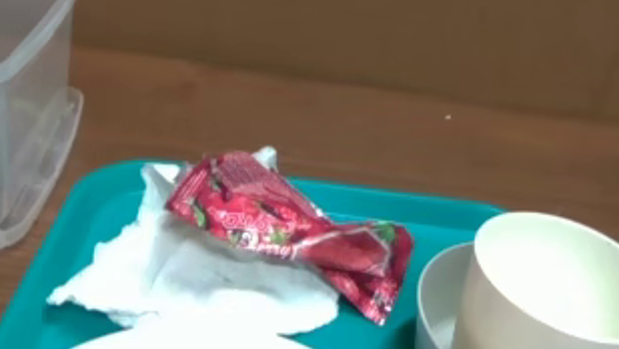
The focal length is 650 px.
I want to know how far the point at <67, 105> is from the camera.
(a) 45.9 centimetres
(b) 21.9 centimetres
(a) 45.9 centimetres

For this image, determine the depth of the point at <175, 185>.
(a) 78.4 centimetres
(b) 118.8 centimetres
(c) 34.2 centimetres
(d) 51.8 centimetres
(c) 34.2 centimetres

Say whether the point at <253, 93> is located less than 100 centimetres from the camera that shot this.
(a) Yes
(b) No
(a) Yes

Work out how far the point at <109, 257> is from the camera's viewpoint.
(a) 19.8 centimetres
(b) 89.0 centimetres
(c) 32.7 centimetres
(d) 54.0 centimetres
(c) 32.7 centimetres

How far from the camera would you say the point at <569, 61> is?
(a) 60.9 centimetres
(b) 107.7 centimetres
(a) 60.9 centimetres

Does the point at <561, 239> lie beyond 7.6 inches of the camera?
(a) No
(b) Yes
(b) Yes

